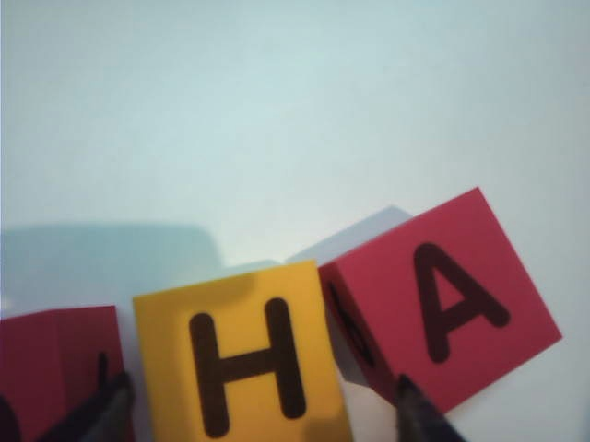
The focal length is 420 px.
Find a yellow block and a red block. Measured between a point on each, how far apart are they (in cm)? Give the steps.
Yellow block: at (222, 384), depth: about 10.7 cm
Red block: at (435, 301), depth: about 11.7 cm
Difference in the image plane: about 6.1 cm
Depth difference = 11.7 - 10.7 = 1.0 cm
Distance = sqrt(difference in the image plane^2 + depth difference^2) = sqrt(6.1^2 + 1.0^2) = 6.2 cm
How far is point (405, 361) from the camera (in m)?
0.113
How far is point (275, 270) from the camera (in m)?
0.114
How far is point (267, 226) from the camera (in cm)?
16.6
